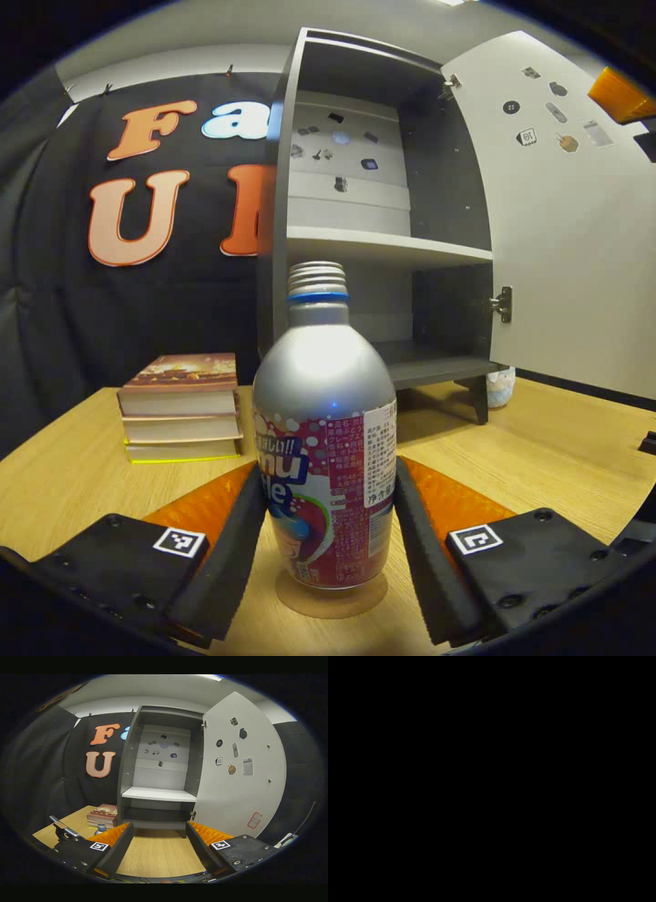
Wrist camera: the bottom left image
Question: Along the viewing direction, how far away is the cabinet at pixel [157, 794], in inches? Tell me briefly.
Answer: The cabinet at pixel [157, 794] lies at roughly 9.0 in from the camera.

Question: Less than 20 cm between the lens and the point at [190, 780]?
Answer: no

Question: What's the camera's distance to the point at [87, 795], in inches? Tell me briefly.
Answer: The estimated depth of the point at [87, 795] from the camera is 16.5 in.

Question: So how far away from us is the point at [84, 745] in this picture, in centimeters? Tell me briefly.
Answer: The range from the camera to the point at [84, 745] is 40.7 cm.

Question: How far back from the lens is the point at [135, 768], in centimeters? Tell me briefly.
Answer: The point at [135, 768] has a depth from the camera of 28.9 cm.

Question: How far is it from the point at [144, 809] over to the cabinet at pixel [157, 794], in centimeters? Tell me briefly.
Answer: The distance of the point at [144, 809] from the cabinet at pixel [157, 794] is about 9.9 cm.

